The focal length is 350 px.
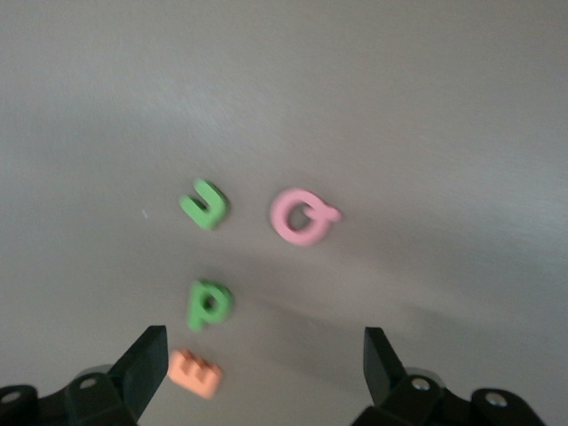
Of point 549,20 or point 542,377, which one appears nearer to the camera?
point 549,20

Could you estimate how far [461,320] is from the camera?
0.675 feet

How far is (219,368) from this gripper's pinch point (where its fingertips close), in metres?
0.086

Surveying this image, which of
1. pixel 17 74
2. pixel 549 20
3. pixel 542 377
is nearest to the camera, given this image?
pixel 549 20

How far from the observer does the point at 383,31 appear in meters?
0.192

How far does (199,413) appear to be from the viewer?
23.8cm

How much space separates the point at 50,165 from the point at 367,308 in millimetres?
230

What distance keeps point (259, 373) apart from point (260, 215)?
106 millimetres

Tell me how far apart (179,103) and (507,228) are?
8.22 inches

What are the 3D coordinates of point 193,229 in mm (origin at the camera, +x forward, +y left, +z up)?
(223, 60, -8)

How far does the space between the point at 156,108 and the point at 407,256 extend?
180mm

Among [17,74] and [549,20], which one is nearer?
[549,20]

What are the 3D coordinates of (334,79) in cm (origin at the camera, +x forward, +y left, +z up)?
(19.9, -2.7, 8.0)

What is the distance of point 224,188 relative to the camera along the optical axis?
216 mm

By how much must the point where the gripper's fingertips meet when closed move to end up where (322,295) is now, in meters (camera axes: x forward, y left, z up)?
(0.051, -0.033, 0.013)

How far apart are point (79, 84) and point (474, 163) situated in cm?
24.9

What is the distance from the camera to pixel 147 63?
21.3cm

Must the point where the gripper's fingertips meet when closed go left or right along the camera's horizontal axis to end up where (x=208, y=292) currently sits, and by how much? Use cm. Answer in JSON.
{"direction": "left", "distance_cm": 4.0}

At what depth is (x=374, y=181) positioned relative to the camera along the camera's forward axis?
203 millimetres

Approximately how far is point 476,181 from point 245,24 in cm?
16.2

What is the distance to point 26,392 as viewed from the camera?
0.099m

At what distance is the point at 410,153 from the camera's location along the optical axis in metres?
0.198

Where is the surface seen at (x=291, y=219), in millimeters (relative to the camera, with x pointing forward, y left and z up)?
(212, -3, -2)

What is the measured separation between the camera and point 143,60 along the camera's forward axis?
8.40 inches

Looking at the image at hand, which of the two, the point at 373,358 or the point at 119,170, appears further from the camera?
the point at 119,170

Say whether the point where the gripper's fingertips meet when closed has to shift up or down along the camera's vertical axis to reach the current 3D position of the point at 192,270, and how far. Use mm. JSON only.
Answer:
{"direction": "up", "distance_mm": 27}

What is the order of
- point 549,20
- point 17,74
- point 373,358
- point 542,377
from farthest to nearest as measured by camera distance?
point 17,74 > point 542,377 > point 549,20 > point 373,358
